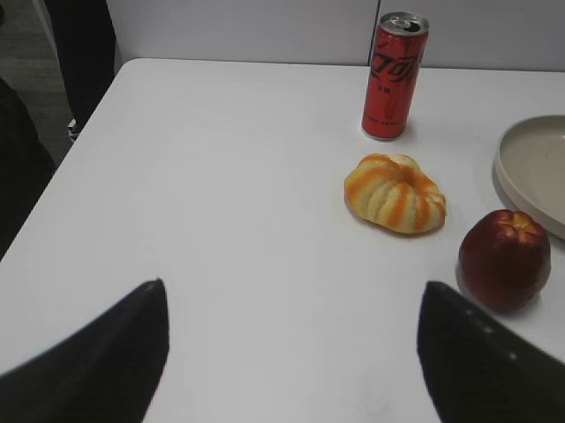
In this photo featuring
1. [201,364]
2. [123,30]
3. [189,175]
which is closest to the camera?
[201,364]

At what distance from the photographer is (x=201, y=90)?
65.3 cm

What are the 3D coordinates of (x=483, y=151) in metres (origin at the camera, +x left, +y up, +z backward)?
(-0.254, 0.058, -0.554)

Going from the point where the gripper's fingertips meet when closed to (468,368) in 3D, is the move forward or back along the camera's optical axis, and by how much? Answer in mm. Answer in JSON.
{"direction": "back", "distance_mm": 29}

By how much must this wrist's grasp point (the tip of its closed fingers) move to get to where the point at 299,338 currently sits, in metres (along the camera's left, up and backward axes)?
(-0.012, -0.088, -0.245)

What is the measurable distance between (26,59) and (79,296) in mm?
2300

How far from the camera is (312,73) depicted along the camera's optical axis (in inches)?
27.14

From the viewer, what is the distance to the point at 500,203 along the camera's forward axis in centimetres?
48.7

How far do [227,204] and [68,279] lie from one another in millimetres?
170

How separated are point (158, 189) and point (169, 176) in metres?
0.024

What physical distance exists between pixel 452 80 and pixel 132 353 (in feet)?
2.262

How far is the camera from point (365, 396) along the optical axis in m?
0.332

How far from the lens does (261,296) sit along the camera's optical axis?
0.395 meters

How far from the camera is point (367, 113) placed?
0.570 metres

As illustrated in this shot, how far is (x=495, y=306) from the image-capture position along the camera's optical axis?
1.220ft

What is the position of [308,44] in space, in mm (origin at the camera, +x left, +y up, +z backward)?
(-42, 249, -709)

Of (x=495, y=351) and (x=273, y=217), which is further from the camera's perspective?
(x=273, y=217)

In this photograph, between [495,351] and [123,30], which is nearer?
[495,351]

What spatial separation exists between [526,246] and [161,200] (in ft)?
1.173

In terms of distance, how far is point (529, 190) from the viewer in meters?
0.509

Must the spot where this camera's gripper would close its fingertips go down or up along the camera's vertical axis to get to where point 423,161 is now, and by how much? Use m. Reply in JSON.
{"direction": "up", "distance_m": 0.076}

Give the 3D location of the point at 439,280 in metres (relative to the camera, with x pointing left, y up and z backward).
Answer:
(-0.146, -0.078, -0.406)

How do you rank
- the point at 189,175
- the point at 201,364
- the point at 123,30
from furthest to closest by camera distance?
the point at 123,30
the point at 189,175
the point at 201,364

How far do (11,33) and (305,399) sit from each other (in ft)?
9.238

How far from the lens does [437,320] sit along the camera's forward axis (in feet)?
0.346

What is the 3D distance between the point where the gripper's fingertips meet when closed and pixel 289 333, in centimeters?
26.3

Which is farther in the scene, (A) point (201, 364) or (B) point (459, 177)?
(B) point (459, 177)
